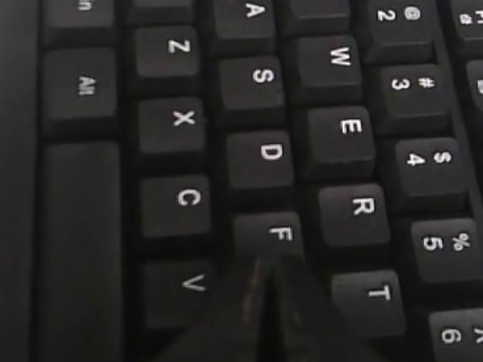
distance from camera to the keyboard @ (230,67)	149 mm.
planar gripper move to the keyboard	Left 8 mm, up 40 mm.
